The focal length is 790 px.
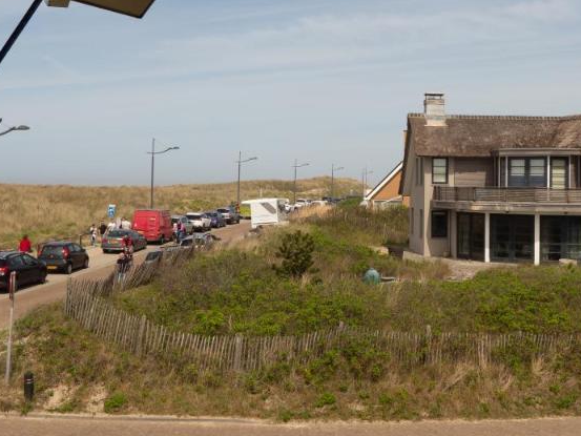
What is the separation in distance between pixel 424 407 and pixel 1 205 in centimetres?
5519

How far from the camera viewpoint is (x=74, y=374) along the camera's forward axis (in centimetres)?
1774

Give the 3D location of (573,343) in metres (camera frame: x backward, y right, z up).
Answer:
(-19.19, 6.94, -3.05)

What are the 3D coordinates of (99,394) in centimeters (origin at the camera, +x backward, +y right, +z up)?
(-1719, -395, -364)

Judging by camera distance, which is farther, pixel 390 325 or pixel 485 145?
pixel 485 145

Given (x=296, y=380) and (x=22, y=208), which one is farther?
(x=22, y=208)

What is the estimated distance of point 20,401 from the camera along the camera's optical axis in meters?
16.9

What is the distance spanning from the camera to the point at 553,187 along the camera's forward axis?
36.1 meters

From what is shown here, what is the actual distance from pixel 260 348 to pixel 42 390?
15.1 ft

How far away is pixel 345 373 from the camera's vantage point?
17710 millimetres

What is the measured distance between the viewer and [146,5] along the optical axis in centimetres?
562

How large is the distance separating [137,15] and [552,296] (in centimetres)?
1886

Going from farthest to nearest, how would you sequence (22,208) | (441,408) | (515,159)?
(22,208), (515,159), (441,408)

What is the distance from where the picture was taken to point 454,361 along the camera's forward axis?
18389 millimetres

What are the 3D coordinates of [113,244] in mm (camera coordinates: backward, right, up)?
(-46187, -9974, -1415)

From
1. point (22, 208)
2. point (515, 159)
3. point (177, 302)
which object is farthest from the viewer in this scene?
point (22, 208)

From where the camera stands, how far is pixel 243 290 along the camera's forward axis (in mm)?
22706

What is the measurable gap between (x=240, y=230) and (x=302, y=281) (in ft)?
122

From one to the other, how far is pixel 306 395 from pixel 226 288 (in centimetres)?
666

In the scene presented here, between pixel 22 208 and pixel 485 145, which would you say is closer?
pixel 485 145

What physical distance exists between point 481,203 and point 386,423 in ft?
69.9

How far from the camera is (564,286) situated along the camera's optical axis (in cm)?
2371

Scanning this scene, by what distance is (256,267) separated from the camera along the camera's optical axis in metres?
27.8
